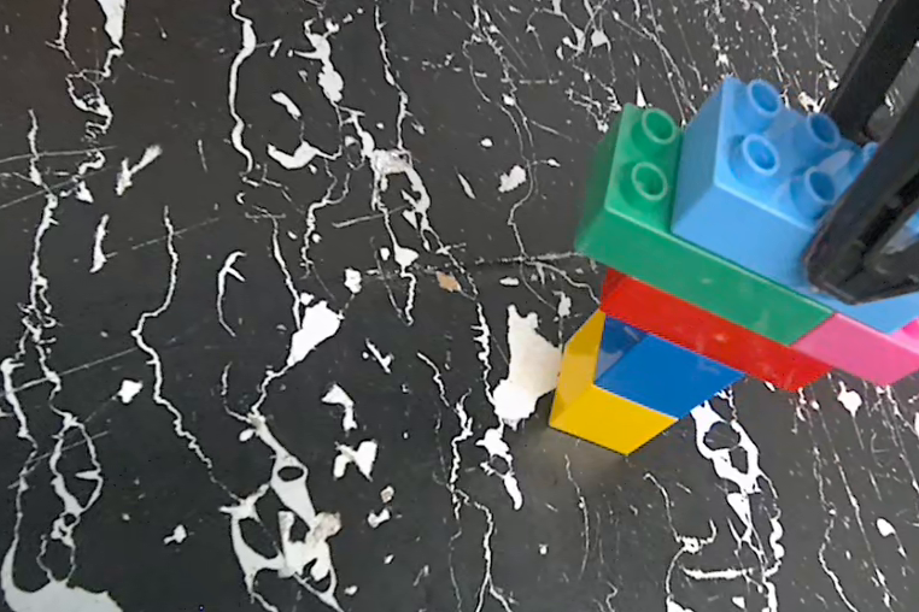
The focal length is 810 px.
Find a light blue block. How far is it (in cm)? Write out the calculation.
Location: (770, 163)
Endpoints: (782, 283), (850, 142)
Apparent size = sqrt((850 - 782)^2 + (283 - 142)^2) = 157 px
Physical size ≈ 3.4 cm
Depth = focal length * physical size / apparent size = 810 * 3.4 / 157 = 17.5 cm
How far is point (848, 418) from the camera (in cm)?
34.0
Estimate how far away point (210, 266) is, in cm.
25.5
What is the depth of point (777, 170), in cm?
17.1
